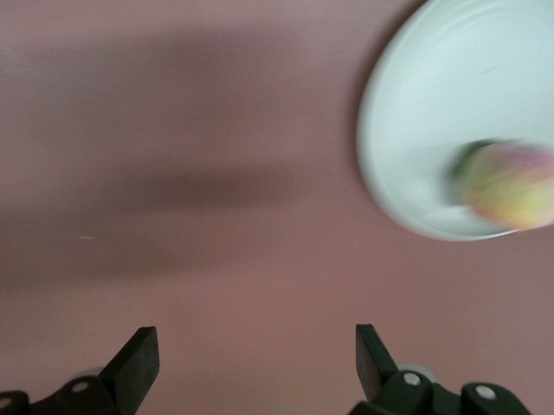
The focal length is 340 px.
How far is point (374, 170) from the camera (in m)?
0.293
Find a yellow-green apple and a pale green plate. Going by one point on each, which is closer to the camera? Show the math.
Yellow-green apple: pixel (511, 186), depth ~ 25.1 cm
Pale green plate: pixel (415, 112), depth ~ 27.9 cm
Depths: 25.1 < 27.9
Closer to the camera: yellow-green apple
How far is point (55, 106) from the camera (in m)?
0.282
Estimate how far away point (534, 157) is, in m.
0.251
